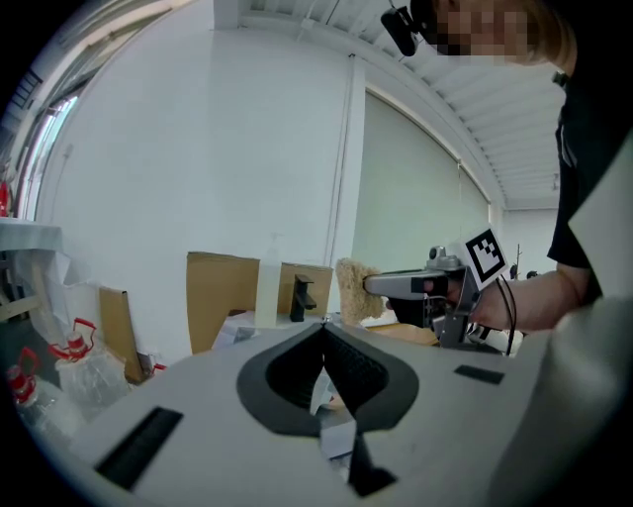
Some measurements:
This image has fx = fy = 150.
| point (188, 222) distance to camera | 48 centimeters |
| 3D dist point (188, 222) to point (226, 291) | 32 centimeters |
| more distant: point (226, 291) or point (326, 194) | point (326, 194) |
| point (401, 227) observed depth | 106 centimeters |
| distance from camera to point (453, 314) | 14 centimeters |
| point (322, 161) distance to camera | 67 centimeters |
